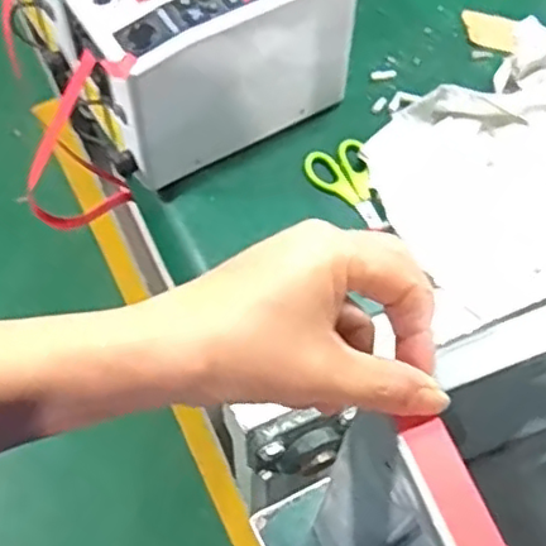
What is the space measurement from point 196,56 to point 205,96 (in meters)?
0.049

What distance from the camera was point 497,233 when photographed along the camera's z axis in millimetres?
657

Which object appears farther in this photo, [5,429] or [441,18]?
[441,18]

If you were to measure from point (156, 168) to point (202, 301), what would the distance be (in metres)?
0.432

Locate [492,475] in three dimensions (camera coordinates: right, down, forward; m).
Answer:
(0.173, 0.161, 0.588)

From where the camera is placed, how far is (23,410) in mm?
245

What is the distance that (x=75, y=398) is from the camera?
0.241 m

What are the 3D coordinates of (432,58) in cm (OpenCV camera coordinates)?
(15.5, -20.5, 77.1)

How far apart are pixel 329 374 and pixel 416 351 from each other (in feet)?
0.133

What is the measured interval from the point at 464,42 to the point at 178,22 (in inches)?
12.93

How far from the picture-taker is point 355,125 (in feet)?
2.372

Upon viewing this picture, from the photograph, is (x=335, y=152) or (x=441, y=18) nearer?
(x=335, y=152)

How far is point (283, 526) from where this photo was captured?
550 millimetres

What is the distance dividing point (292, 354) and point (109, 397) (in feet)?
0.201

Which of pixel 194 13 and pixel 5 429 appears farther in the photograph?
pixel 194 13

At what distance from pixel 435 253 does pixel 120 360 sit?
0.457m

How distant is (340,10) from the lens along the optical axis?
25.62 inches

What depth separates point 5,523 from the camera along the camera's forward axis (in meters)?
1.261

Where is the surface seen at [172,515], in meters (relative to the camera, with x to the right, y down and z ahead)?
(-0.178, 0.429, 1.293)

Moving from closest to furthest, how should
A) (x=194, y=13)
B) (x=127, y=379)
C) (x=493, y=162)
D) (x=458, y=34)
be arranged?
(x=127, y=379) < (x=194, y=13) < (x=493, y=162) < (x=458, y=34)

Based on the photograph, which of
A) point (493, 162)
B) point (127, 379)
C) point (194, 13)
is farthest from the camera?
point (493, 162)

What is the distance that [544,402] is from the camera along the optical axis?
54.3 cm

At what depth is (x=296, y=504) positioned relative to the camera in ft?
1.825
